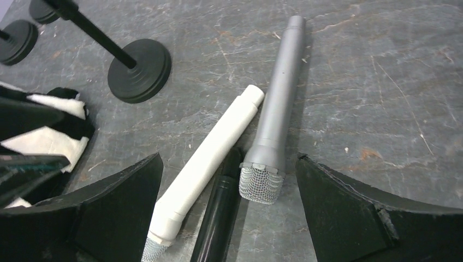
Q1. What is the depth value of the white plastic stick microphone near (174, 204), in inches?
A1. The distance between the lens and the white plastic stick microphone near (174, 204) is 10.2 in.

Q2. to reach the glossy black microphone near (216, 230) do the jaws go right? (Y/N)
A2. N

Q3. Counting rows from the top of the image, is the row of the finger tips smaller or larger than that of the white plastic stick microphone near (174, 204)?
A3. The row number is smaller for the finger tips.

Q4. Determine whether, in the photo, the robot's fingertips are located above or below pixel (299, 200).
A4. In the photo, the robot's fingertips are above pixel (299, 200).

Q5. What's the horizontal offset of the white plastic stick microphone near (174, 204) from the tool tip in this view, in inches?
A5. In the left-right direction, the white plastic stick microphone near (174, 204) is displaced from the claw by 2.4 in to the left.

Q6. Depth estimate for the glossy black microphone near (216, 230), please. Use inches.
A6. Relative to the camera, the glossy black microphone near (216, 230) sits at a depth of 9.6 in.

